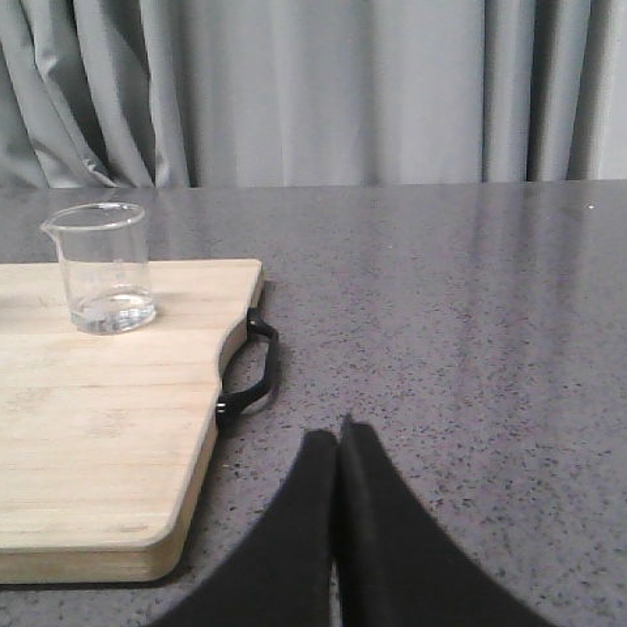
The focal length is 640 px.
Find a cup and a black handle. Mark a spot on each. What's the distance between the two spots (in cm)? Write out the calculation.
Cup: pixel (99, 235), depth ≈ 33.4 cm
Black handle: pixel (230, 404), depth ≈ 29.1 cm
Offset in the image plane ≈ 11.0 cm
Depth offset = 33.4 - 29.1 = 4.3 cm
Total distance = √(offset in the image plane² + depth offset²) = √(11.0² + 4.3²) = 11.8 cm
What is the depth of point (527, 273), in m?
0.478
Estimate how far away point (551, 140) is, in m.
0.744
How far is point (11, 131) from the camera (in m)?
0.751
